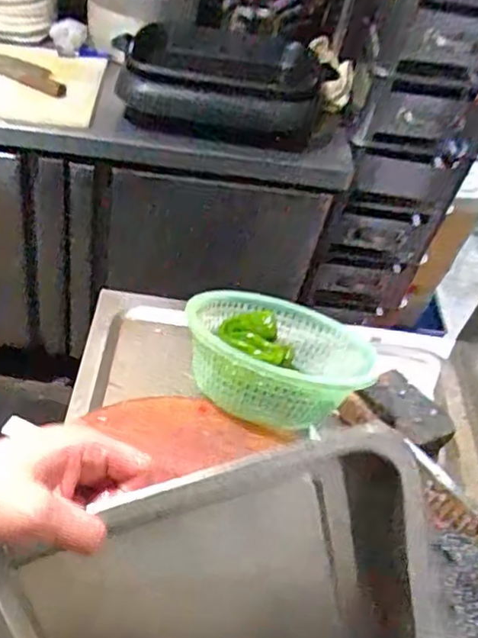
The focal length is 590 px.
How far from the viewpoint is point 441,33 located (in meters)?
1.443

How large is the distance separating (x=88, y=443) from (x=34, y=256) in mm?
1305

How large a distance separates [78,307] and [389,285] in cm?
82.2

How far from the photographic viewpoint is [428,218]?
5.322 feet

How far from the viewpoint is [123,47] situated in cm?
146.8

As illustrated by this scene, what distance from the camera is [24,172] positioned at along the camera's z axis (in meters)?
1.356

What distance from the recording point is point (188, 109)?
4.547 ft

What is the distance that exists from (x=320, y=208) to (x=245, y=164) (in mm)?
189

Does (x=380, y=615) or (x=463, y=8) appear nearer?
(x=380, y=615)

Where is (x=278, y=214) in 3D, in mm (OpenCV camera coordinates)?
(68, -206, 1474)

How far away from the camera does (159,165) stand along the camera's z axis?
1393mm

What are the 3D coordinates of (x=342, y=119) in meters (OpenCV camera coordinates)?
(0.199, -0.401, 1.559)

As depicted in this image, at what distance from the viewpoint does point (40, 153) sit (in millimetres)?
1330

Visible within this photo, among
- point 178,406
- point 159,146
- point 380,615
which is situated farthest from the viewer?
point 159,146

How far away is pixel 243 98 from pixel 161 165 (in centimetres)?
20.5

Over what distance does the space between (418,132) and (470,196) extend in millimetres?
1041

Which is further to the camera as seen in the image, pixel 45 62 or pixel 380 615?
pixel 45 62

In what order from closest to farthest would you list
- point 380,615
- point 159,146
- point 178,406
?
point 380,615, point 178,406, point 159,146

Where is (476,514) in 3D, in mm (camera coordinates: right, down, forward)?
(273, 236, 730)

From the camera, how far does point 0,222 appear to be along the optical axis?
147.1 centimetres

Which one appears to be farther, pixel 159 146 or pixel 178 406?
pixel 159 146

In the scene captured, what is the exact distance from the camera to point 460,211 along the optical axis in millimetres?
2436

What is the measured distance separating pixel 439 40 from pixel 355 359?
78.9cm
